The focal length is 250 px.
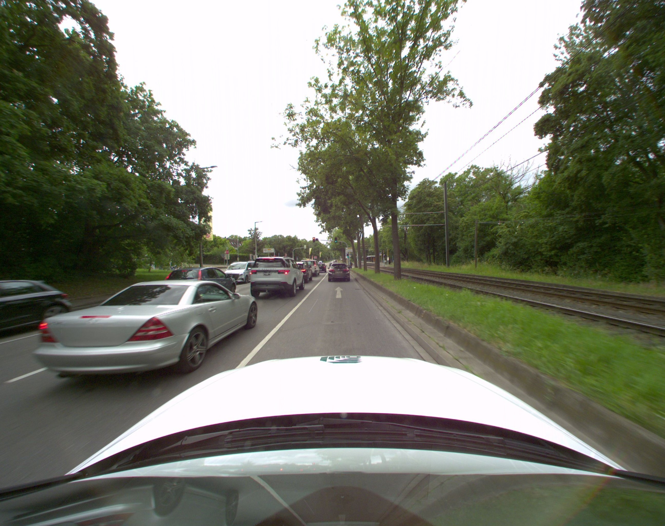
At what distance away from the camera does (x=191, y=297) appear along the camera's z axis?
3.87 metres

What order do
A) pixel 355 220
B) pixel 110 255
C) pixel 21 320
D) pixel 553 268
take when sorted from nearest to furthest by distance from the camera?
1. pixel 21 320
2. pixel 553 268
3. pixel 110 255
4. pixel 355 220

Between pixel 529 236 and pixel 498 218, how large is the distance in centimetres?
823

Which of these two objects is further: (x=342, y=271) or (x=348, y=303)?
(x=342, y=271)

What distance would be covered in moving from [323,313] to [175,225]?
538 inches

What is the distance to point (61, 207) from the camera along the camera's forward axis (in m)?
9.61

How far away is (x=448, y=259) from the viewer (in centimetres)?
3159

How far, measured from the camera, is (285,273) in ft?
35.1

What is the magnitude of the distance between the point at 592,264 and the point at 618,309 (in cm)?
1180

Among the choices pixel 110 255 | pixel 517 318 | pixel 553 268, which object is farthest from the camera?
pixel 110 255

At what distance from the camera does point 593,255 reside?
1529 cm

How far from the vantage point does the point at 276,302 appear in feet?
32.3

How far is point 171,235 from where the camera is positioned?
52.8 ft

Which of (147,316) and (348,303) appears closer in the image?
(147,316)

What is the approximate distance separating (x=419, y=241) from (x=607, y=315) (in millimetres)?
35918

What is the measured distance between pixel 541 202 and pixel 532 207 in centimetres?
498

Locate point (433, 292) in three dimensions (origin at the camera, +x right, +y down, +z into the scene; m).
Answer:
(2.93, 0.92, 7.55)

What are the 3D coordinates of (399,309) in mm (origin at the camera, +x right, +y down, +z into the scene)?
(1726, 1300, 6913)

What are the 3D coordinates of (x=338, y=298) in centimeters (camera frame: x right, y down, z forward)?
(5, 153, 1041)

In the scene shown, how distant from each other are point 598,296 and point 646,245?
5057 mm

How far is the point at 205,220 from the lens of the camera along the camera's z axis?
21.3 meters

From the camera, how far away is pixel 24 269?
38.3ft

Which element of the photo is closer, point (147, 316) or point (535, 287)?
point (147, 316)
